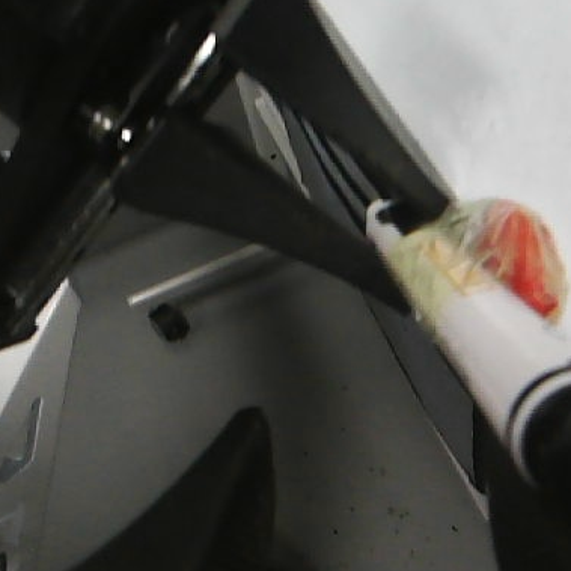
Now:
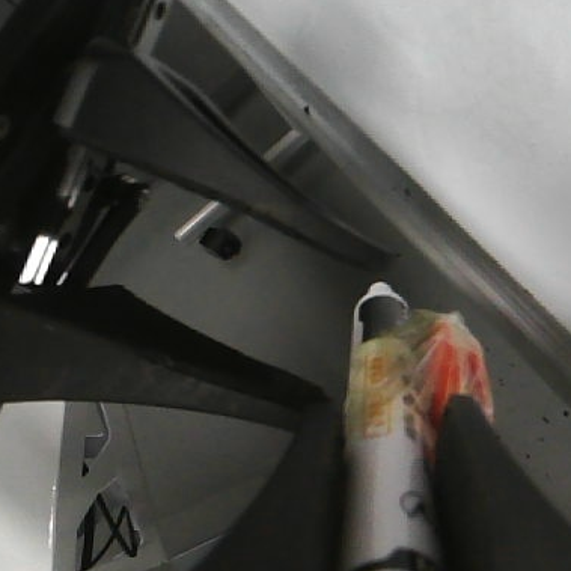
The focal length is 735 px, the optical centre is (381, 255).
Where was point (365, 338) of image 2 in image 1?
moved
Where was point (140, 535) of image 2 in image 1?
out of view
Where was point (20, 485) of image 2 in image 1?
out of view
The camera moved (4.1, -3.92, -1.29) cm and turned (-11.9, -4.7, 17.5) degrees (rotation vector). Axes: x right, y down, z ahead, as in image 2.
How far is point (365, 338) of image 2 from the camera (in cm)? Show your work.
Same point in image 1: it moved, so can't triangulate
Depth by eye: about 15.3 cm
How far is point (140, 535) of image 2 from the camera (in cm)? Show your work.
Same point in image 1: out of view, so can't triangulate
Depth by eye: about 55.2 cm
